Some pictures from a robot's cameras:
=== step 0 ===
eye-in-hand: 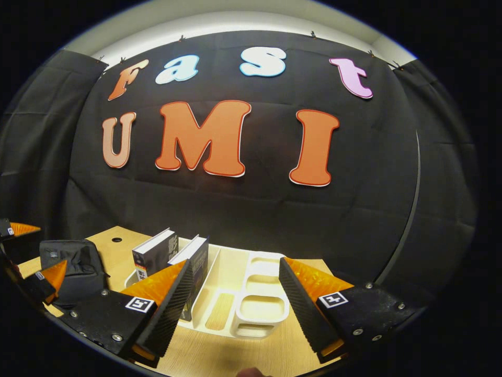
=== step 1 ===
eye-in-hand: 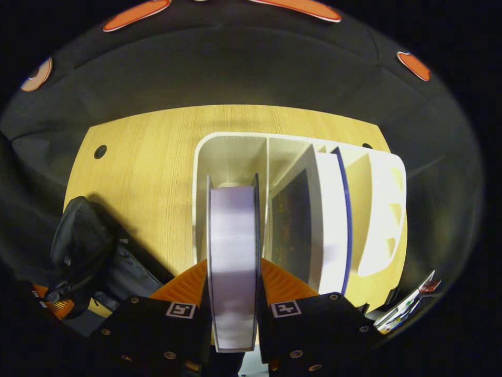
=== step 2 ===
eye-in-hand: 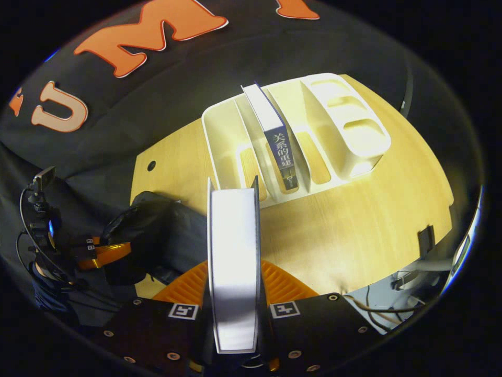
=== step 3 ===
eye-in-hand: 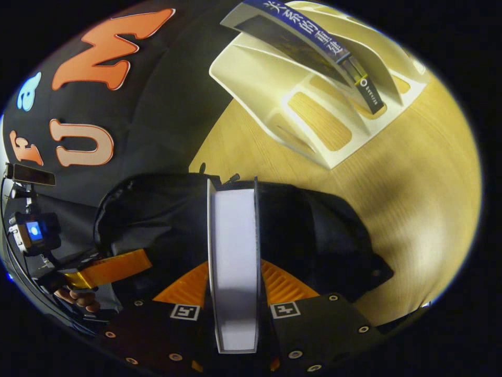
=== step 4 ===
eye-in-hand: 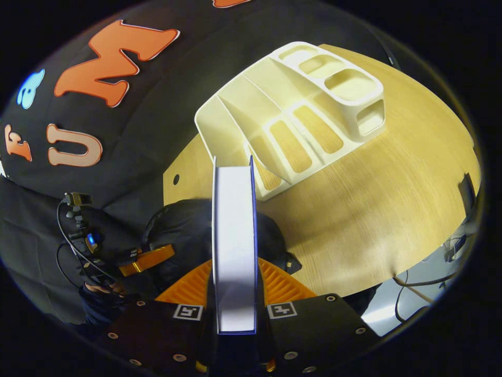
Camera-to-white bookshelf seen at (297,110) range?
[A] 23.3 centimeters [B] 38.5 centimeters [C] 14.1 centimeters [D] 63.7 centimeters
[B]
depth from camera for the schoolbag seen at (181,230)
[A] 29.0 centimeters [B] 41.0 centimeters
[A]
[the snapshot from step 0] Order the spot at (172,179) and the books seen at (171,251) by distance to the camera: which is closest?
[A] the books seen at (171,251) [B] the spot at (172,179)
[A]
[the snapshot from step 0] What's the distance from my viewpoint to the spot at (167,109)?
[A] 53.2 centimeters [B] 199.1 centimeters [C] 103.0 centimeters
[A]
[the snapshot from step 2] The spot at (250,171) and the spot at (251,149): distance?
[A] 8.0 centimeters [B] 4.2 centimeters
[A]
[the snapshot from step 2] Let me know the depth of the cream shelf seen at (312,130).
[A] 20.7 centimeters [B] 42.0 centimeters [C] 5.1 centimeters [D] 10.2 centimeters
[B]
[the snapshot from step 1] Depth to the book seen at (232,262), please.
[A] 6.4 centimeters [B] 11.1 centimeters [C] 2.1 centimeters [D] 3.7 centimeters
[B]
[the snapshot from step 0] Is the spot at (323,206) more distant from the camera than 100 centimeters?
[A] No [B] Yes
[A]
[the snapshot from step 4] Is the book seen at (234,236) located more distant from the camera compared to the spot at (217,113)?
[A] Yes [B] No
[B]
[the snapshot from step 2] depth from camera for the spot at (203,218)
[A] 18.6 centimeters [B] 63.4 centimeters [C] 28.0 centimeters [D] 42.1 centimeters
[D]
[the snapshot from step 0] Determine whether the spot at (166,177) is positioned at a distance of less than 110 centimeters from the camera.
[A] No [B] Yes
[B]
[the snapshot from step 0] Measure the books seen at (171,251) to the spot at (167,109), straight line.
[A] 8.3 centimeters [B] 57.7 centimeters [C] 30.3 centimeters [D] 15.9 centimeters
[B]
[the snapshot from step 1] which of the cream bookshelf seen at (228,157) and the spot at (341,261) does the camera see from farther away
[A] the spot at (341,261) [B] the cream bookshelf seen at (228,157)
[B]
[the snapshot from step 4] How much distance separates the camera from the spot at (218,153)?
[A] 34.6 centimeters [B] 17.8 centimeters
[A]
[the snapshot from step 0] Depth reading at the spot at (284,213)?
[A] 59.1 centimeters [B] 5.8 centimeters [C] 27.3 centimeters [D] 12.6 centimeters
[A]
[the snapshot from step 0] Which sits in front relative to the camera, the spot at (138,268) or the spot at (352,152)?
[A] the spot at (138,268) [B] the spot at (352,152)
[A]
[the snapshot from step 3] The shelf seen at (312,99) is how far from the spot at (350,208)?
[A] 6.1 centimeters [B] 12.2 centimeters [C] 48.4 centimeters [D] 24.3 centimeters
[D]
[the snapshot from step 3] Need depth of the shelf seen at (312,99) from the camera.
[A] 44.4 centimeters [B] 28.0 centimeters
[B]
